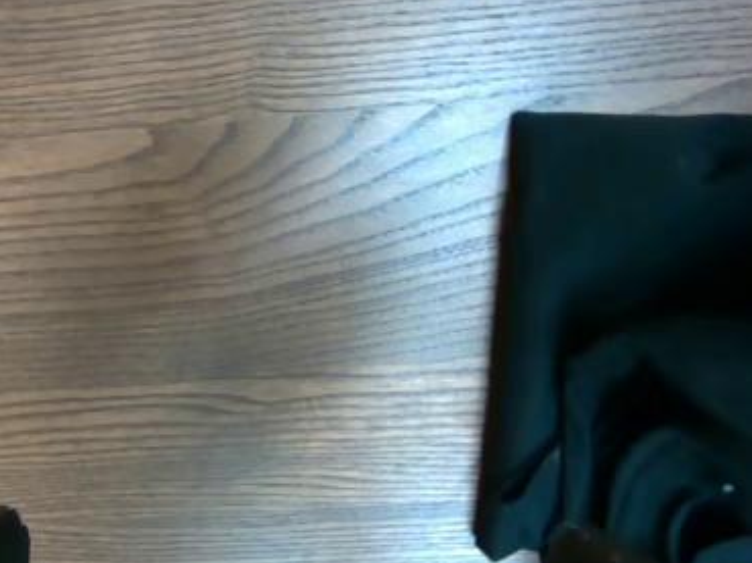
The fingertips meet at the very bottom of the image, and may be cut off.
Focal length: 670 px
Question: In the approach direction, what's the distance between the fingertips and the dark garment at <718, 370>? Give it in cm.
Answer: 18.2 cm

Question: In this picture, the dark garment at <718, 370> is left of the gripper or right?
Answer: Right

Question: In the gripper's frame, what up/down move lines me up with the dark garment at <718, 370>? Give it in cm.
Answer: 8.2 cm down

